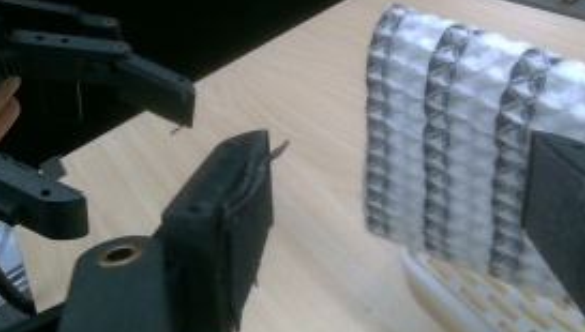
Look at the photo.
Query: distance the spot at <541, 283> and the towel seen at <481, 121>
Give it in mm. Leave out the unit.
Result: 81
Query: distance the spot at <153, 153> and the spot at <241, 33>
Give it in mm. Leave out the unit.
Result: 837
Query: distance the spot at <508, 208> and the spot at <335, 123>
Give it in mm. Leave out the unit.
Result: 292
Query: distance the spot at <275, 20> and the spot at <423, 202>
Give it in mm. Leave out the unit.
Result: 1202
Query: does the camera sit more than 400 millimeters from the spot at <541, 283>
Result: nope
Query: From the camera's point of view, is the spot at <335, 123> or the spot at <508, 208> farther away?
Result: spot at <335, 123>
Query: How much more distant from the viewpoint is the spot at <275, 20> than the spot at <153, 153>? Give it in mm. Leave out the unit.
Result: 820
